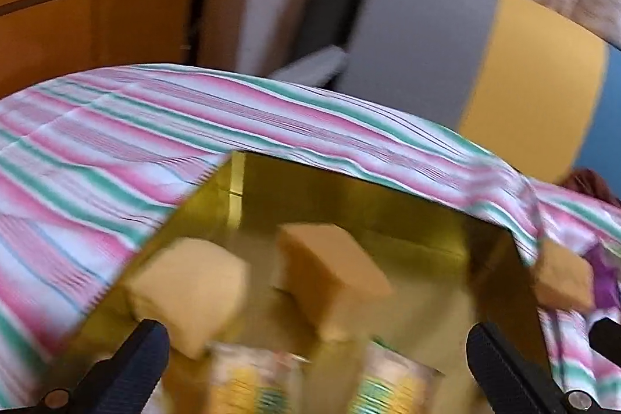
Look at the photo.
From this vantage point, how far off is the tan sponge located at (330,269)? 215 millimetres.
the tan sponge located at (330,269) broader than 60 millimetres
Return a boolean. True
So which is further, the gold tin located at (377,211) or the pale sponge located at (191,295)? The gold tin.
